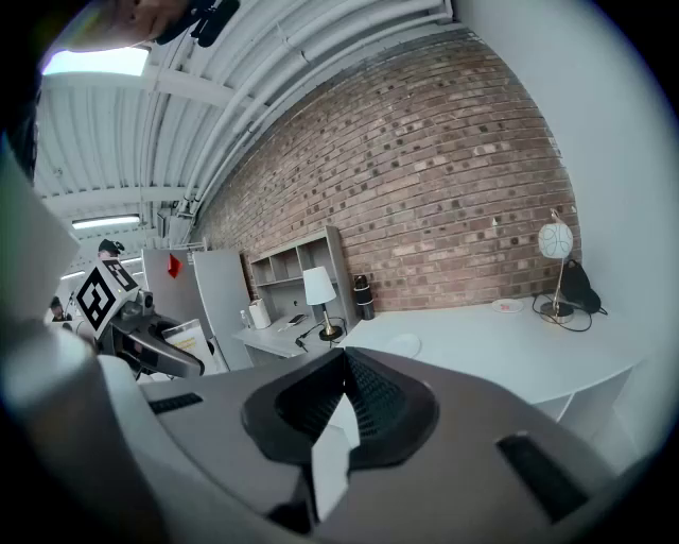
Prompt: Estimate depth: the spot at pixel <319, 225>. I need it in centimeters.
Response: Somewhere near 107.3 centimeters.

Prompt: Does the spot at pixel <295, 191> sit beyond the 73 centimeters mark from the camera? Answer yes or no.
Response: yes

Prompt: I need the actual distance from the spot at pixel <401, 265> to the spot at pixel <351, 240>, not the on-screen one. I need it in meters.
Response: It comes to 0.333 meters.

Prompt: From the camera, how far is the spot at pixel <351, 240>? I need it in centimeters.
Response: The camera is 97.7 centimeters from the spot at pixel <351, 240>.

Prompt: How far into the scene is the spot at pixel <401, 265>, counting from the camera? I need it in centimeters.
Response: Around 85.4 centimeters.

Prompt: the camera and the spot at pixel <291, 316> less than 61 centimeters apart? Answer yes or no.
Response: no

